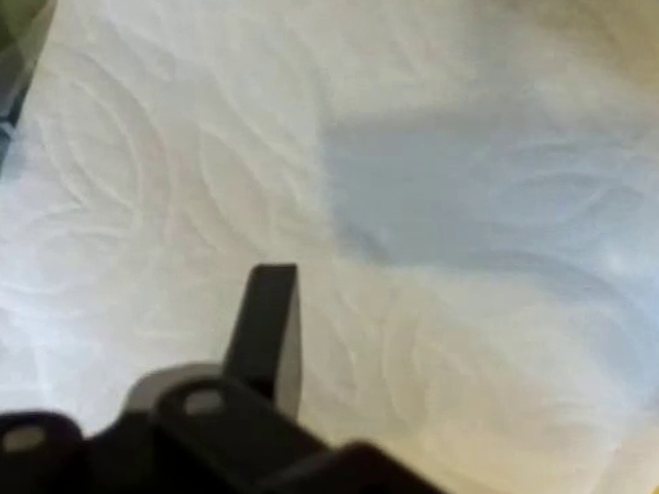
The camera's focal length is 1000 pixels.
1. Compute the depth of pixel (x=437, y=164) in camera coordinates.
I'd estimate 19.1 cm.
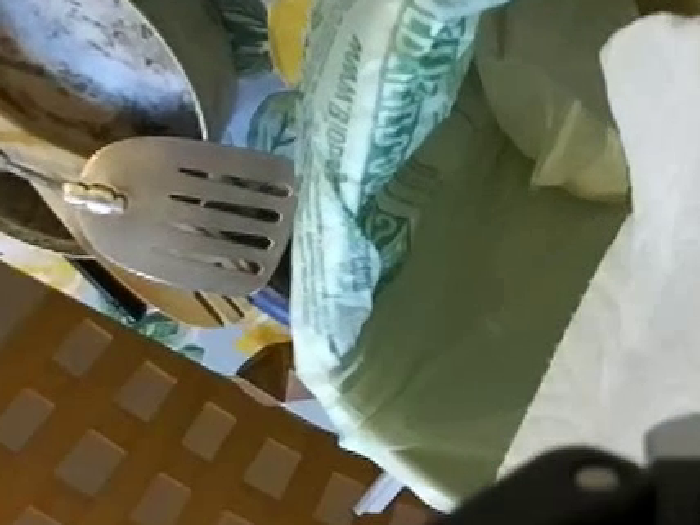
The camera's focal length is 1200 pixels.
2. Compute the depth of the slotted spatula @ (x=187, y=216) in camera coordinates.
I'd estimate 52.6 cm.
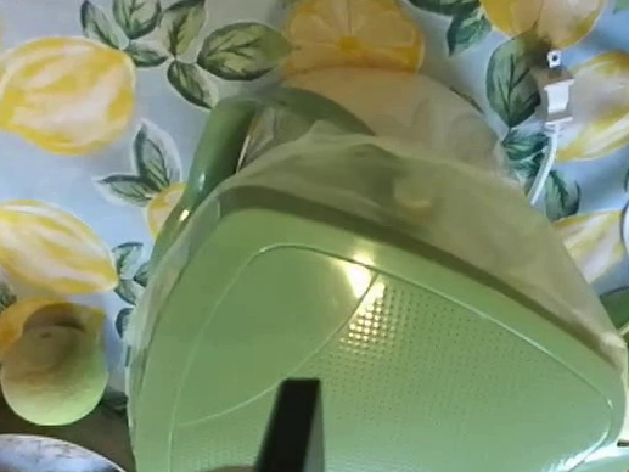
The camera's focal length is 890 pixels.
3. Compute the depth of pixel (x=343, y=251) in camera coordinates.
I'd estimate 32.3 cm.
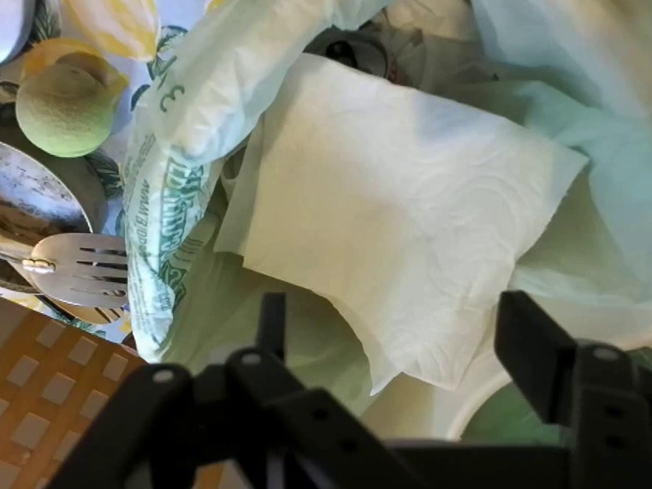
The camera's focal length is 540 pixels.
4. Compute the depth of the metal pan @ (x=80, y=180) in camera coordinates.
I'd estimate 44.0 cm.
